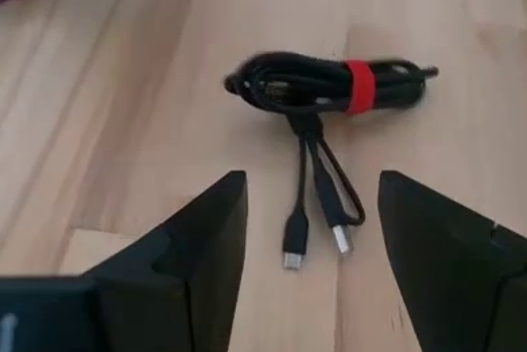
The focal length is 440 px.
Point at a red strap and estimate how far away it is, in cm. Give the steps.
Location: (361, 104)
Edge pixels: (360, 60), (361, 112)
Span in pixels = sqrt((361 - 360)^2 + (112 - 60)^2) = 52 px
True span: about 2.8 cm
Depth = focal length * true span / span in pixels = 440 * 2.8 / 52 = 23.7 cm
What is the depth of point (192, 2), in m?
0.306
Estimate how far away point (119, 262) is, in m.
0.062
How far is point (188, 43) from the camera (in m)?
0.286
